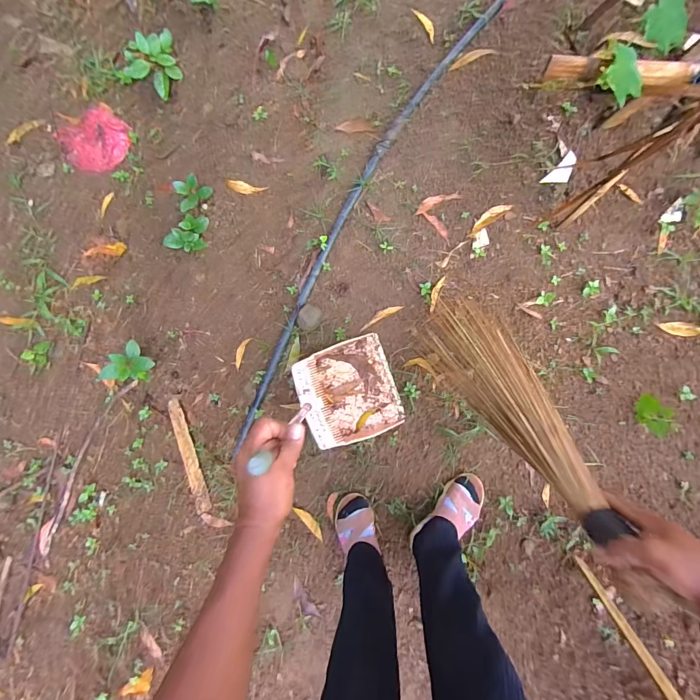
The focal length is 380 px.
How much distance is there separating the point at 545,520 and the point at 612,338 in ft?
1.716

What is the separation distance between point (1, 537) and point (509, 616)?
1611 mm

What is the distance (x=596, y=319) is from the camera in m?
1.025

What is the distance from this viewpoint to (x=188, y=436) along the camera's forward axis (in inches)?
45.47

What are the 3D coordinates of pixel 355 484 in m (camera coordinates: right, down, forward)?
(0.016, 0.377, 1.059)

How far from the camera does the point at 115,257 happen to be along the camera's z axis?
4.460 ft

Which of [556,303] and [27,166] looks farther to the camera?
[27,166]

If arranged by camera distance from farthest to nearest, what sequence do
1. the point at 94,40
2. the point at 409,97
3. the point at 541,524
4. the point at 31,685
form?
the point at 94,40 → the point at 31,685 → the point at 409,97 → the point at 541,524

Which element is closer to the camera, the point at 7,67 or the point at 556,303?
the point at 556,303

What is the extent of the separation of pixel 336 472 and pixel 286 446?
739 millimetres

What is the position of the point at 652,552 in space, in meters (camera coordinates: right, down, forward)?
(0.288, 0.193, 0.360)

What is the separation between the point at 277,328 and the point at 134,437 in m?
0.662

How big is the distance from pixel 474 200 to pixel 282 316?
63.7cm

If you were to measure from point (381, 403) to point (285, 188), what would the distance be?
0.709 m

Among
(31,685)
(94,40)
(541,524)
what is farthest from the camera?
(94,40)

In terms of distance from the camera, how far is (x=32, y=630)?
1251mm

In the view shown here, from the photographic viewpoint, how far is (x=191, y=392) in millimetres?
1193

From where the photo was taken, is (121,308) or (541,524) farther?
(121,308)

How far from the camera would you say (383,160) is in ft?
3.578

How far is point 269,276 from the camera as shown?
45.37 inches

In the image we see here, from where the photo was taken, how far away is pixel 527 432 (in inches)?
22.37

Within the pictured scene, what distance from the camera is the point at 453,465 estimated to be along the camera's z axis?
1027 mm

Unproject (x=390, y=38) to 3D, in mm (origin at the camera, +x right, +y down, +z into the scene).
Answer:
(122, -953, 1153)
